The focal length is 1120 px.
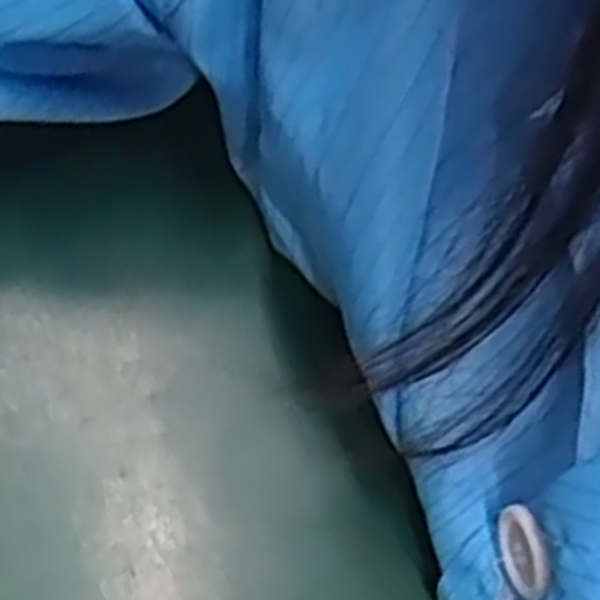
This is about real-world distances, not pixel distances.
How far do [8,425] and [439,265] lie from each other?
12.5 cm

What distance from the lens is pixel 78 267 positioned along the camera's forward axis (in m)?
0.316

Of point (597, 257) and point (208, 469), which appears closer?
point (597, 257)

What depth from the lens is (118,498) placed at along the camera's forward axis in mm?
283

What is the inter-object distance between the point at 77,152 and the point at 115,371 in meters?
0.070

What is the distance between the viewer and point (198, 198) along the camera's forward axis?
32.7cm

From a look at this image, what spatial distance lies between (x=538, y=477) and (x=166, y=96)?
157mm

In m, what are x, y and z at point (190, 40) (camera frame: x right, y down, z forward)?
(-0.026, -0.061, 0.272)

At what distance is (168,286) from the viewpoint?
0.314m

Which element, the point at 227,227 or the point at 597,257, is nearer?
the point at 597,257

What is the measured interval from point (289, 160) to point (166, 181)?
9.0 centimetres

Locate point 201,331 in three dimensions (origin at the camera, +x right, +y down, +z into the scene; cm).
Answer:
(-2.7, 0.9, 30.8)

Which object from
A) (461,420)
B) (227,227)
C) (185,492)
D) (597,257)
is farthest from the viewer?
(227,227)

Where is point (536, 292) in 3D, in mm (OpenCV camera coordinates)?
(47, -1, 234)

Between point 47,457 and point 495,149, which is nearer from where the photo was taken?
point 495,149

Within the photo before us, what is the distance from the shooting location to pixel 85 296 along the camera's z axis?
1.021 feet

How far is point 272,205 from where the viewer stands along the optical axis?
28.7 cm

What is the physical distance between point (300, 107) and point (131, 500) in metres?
0.109

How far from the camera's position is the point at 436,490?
257mm

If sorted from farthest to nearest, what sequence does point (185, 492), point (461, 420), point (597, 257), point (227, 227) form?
point (227, 227) → point (185, 492) → point (461, 420) → point (597, 257)

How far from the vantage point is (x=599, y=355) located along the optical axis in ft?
0.730

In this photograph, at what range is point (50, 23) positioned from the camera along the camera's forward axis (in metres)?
0.266

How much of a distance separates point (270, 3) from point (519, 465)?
0.364ft
